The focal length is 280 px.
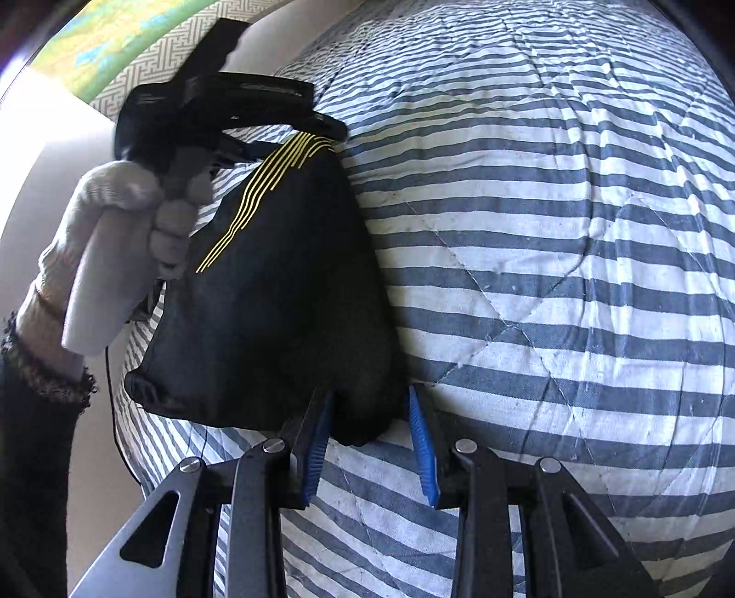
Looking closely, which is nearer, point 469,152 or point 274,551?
point 274,551

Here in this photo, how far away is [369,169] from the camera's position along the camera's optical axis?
18.5 cm

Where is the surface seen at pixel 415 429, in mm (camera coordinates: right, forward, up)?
(18, 99, -40)

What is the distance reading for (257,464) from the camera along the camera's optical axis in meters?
0.067

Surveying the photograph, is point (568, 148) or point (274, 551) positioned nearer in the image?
point (274, 551)

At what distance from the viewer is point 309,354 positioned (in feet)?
0.493

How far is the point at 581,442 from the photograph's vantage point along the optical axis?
0.079 meters

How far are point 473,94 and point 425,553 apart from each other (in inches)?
11.48

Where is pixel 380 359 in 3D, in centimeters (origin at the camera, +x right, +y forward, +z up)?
(0.6, 12.9, -1.8)

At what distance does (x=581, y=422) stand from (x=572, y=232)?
83mm

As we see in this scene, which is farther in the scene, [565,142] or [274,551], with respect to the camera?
[565,142]

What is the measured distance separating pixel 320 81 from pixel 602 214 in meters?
0.439

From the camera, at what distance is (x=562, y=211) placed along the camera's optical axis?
4.19 inches

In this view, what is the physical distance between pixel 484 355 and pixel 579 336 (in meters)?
0.042

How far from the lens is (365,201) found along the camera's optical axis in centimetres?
17.7

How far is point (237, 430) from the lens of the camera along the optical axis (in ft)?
0.593

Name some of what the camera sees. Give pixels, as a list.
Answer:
- white glove (122, 185)

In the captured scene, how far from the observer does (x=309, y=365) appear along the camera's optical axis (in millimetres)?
148
